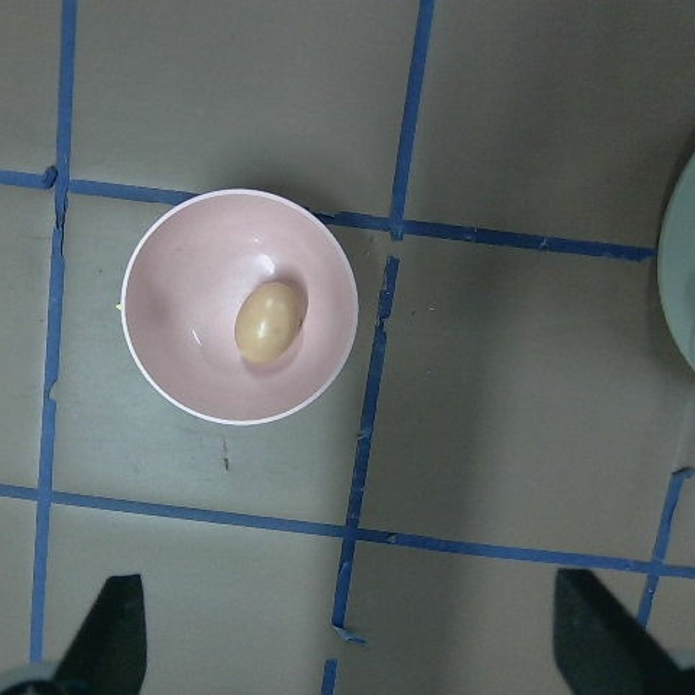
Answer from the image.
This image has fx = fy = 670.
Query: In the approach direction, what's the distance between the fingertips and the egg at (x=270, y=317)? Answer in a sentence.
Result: The fingertips would come level with the egg at (x=270, y=317) after a forward move of 308 millimetres.
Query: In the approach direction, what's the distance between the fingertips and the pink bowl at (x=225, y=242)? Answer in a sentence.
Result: The fingertips would come level with the pink bowl at (x=225, y=242) after a forward move of 322 millimetres.
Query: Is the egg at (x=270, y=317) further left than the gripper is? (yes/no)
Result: Yes.
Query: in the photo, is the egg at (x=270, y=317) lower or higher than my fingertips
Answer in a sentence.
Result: The egg at (x=270, y=317) is higher in the photo.
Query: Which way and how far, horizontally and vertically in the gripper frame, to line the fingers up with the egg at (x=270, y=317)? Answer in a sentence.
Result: The alignment correction needed for the egg at (x=270, y=317) in the gripper's own frame is 28 millimetres to the left and 47 millimetres up.
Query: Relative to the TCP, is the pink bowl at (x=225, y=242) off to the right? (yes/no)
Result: No.
